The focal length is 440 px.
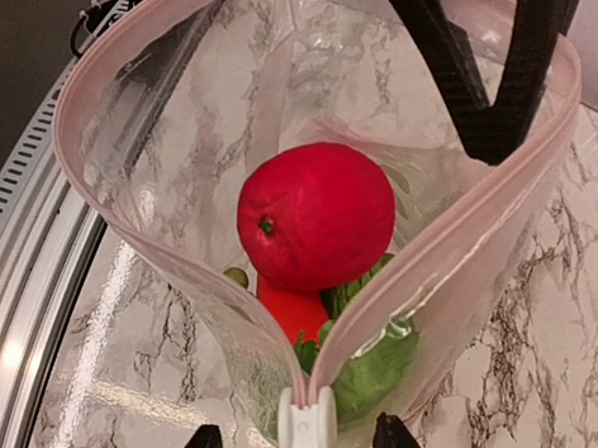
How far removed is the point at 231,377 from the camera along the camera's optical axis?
0.34 metres

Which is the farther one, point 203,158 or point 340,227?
point 203,158

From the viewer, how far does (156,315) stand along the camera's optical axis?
1.145 ft

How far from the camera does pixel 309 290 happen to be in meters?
0.20

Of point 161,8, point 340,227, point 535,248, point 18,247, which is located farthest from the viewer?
point 535,248

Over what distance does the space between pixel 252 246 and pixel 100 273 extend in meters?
0.22

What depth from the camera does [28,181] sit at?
1.229 ft

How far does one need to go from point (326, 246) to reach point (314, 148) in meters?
0.04

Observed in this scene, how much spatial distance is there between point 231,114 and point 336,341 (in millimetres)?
398

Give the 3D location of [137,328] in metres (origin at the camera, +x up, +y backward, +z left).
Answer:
(-0.087, -0.341, 0.135)

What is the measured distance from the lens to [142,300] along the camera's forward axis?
35.2 centimetres

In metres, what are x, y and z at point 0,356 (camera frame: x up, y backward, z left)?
(-0.115, -0.303, 0.256)

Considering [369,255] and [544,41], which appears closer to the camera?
[544,41]

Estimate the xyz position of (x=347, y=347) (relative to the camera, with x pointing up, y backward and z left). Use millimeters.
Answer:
(-25, -87, -10)

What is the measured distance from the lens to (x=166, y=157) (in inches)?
16.26

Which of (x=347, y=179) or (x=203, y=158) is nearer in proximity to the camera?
(x=347, y=179)

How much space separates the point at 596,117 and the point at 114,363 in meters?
0.75

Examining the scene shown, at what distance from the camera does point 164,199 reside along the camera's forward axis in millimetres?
394

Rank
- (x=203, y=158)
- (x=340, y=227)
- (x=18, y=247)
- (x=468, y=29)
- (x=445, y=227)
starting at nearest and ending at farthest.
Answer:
1. (x=445, y=227)
2. (x=468, y=29)
3. (x=340, y=227)
4. (x=18, y=247)
5. (x=203, y=158)

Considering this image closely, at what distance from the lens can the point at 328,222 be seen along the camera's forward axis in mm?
183

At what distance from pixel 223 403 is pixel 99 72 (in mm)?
279

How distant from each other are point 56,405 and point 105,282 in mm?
116

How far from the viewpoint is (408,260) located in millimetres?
88
